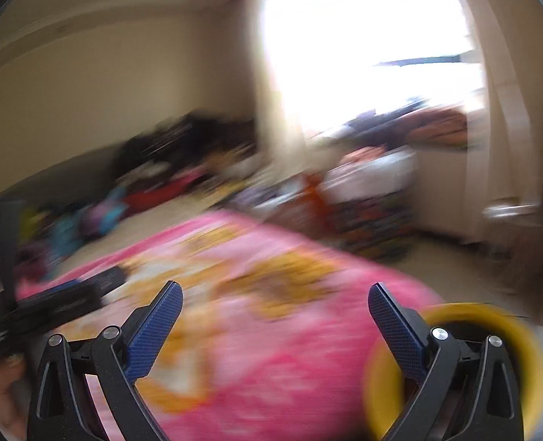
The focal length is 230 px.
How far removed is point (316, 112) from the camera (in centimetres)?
199.8

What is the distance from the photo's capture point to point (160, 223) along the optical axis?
1.038m

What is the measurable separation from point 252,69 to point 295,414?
2714mm

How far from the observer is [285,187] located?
1626 mm

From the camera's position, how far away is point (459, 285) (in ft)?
2.809

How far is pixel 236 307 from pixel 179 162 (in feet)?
5.234

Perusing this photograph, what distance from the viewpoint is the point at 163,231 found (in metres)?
0.833

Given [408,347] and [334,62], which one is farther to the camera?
[334,62]

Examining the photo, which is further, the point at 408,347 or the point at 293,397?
the point at 293,397

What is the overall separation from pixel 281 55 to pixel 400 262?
5.995 ft

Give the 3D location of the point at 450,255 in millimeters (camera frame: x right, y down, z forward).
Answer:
(1094, 214, 1082)

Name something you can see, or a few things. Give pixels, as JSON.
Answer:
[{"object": "round yellow bin", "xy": [502, 323]}, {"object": "bright window", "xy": [363, 50]}]

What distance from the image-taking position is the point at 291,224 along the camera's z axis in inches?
62.15

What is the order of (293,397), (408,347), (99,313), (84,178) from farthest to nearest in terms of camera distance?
(84,178), (99,313), (293,397), (408,347)

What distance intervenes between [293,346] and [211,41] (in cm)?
320.6

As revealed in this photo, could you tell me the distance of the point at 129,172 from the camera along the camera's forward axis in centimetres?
152.1

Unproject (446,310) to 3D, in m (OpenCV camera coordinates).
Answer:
(0.195, 0.101, 0.187)

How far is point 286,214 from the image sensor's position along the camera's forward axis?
155.3 centimetres
